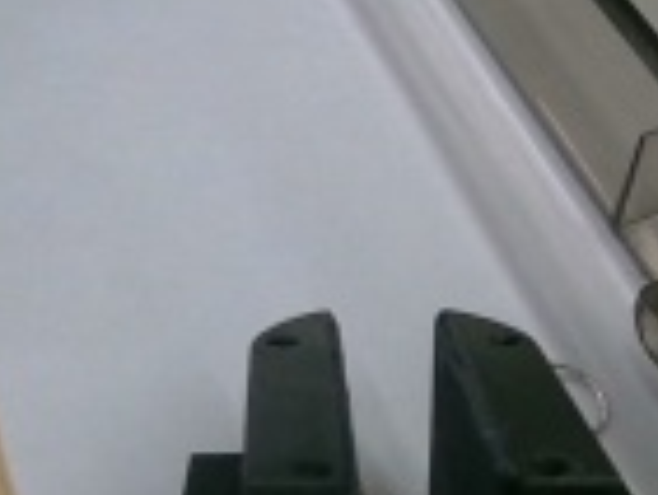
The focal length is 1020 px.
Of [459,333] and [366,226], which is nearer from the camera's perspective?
[459,333]

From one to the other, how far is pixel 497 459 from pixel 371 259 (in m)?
0.067

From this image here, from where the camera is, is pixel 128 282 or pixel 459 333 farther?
pixel 128 282

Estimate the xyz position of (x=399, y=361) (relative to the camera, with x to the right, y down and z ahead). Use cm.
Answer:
(0.9, 1.4, 12.6)

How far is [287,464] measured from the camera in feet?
0.234

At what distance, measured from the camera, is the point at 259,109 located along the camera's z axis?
0.500ft

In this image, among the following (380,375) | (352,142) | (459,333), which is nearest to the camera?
(459,333)

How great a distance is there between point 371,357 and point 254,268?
0.021 meters

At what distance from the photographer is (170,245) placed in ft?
0.450

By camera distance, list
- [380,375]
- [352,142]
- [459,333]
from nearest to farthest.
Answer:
[459,333]
[380,375]
[352,142]

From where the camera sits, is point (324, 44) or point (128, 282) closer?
point (128, 282)

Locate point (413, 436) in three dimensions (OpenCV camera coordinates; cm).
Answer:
(1.0, 2.2, 11.9)

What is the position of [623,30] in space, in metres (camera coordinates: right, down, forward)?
(0.034, -0.025, 0.119)

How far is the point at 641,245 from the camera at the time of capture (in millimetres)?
136

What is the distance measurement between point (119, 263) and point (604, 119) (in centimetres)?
6.8

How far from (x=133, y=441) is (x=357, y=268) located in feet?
0.122

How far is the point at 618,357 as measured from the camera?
12.6cm

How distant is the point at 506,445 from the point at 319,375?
0.062 ft

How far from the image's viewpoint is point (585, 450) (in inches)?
2.74

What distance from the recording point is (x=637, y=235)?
0.137m

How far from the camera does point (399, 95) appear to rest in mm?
154

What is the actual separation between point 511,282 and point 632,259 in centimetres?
1.7

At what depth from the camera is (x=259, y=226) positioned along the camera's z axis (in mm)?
139
